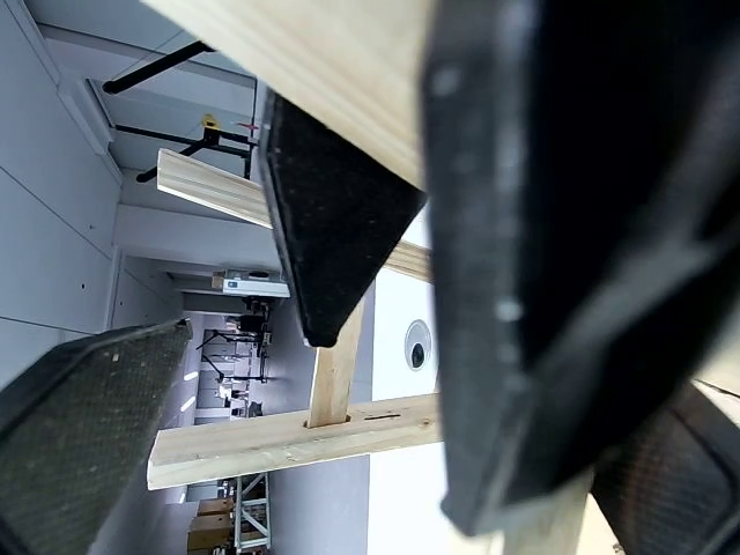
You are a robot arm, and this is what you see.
Question: please estimate depth for the point at (316,253)
(in inches)
Answer: 3.0 inches

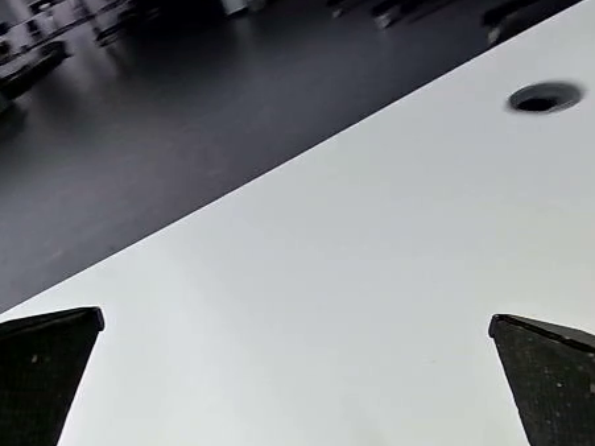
Question: please estimate depth for the point at (498,151)
(in inches)
Answer: 13.6 inches

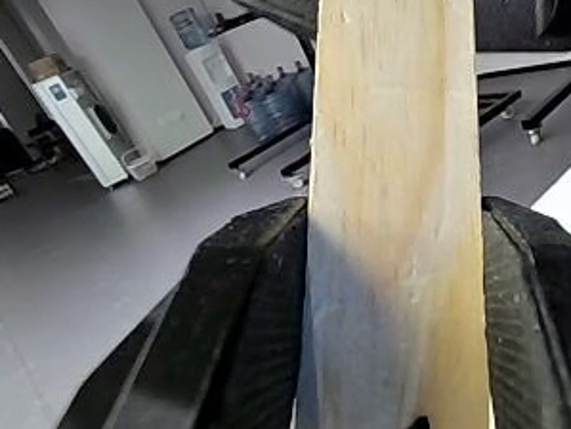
Question: please estimate depth for the point at (422,170)
(in inches)
Answer: 3.5 inches

